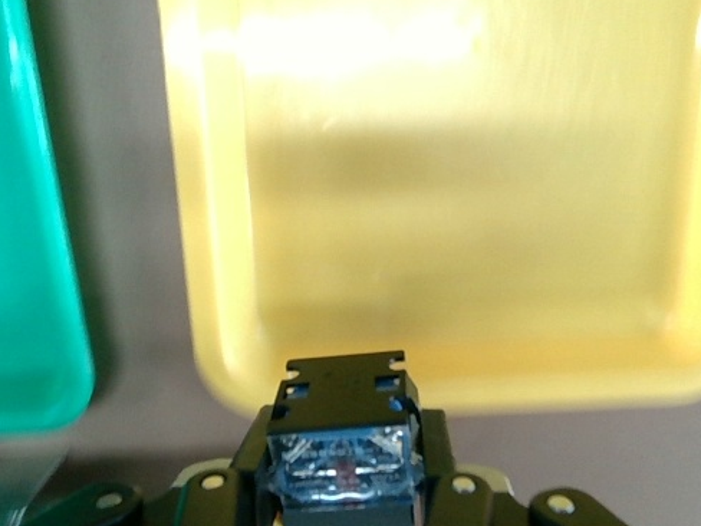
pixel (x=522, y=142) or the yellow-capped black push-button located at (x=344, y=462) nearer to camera the yellow-capped black push-button located at (x=344, y=462)
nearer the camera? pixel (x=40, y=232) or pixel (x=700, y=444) pixel (x=40, y=232)
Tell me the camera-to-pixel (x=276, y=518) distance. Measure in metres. 0.138 m
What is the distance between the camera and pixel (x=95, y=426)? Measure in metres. 0.298 m
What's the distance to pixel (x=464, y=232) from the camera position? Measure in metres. 0.266 m
